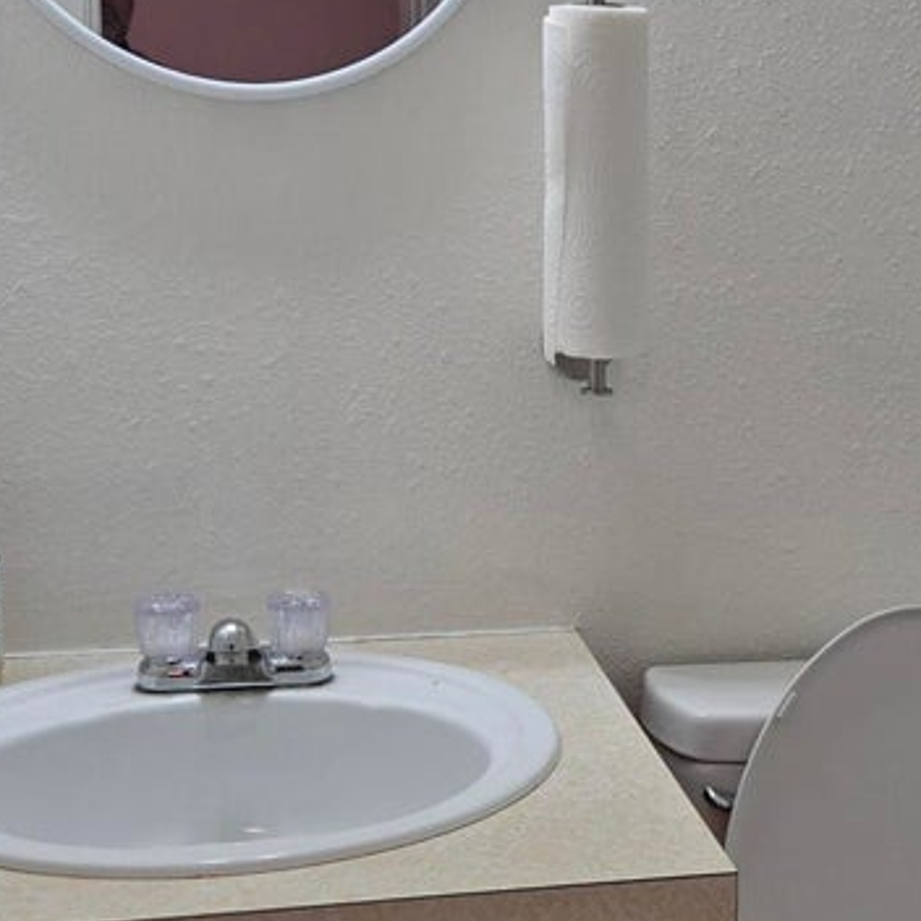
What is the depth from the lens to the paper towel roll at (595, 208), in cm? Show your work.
Edges: (595, 3), (595, 364)
Real size across the line of sight ≈ 30.1 cm
Size in the image = 364 − 3 = 361 px
Focal length ≈ 1780 px
Depth = focal length × real size / size in the image = 1780 × 30.1 / 361 = 148.4 cm
